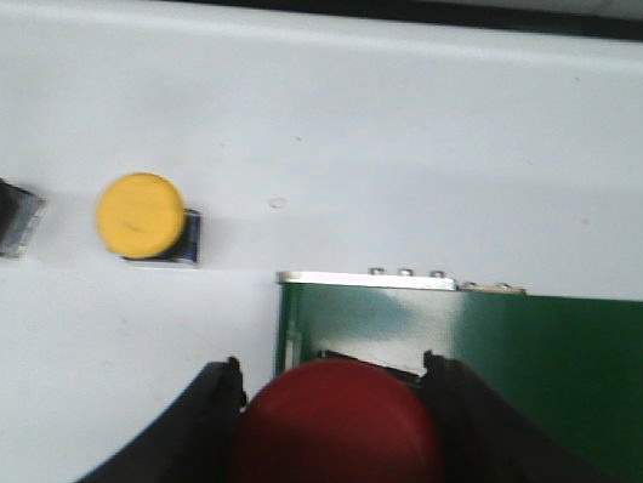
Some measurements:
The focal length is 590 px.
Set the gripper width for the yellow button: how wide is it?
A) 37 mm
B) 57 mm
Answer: A)
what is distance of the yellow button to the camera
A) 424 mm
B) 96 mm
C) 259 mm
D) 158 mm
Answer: C)
